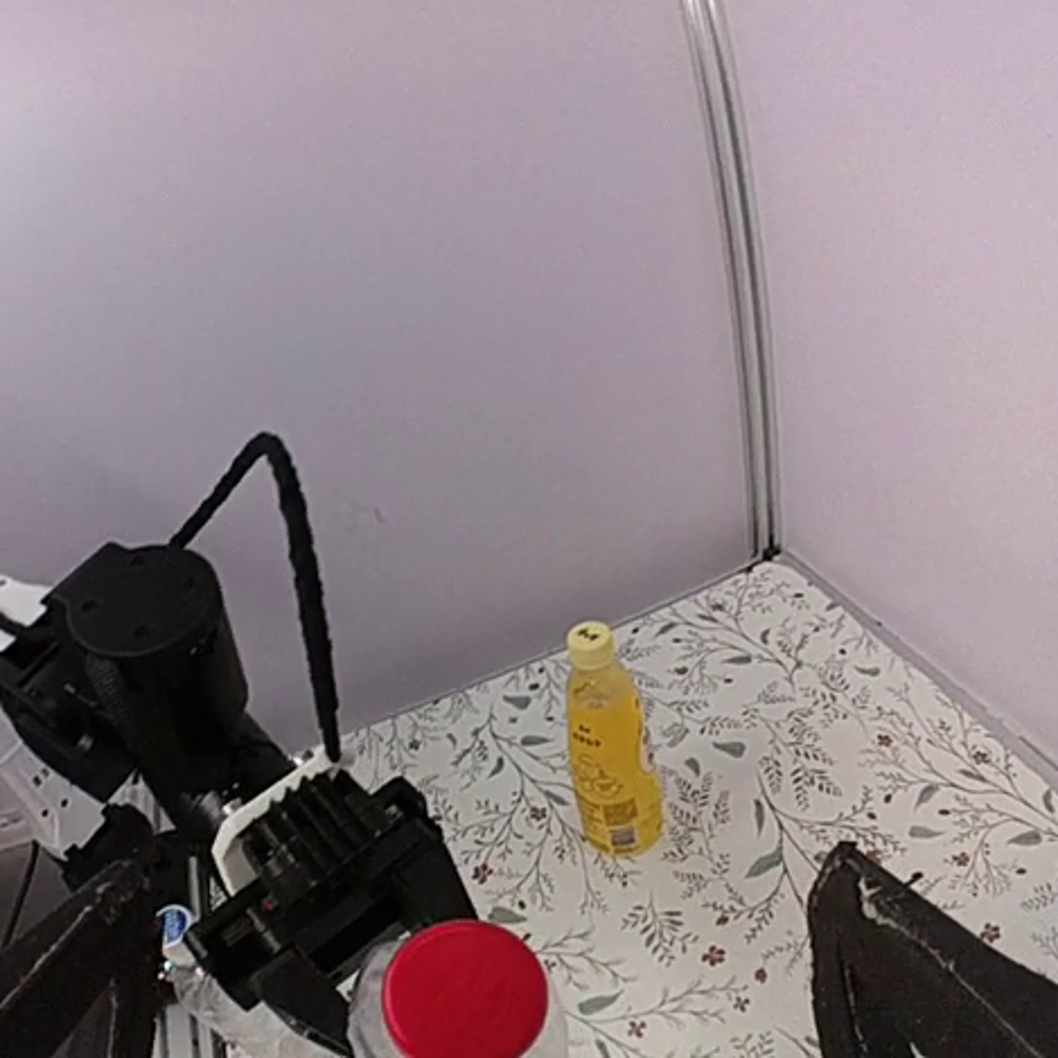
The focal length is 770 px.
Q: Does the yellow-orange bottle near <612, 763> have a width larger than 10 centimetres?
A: no
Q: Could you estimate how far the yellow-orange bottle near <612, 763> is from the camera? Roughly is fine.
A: It's about 52 centimetres away.
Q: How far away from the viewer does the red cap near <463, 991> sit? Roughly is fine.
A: About 12 centimetres.
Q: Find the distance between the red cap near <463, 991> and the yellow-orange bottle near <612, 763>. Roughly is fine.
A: Looks like 43 centimetres.
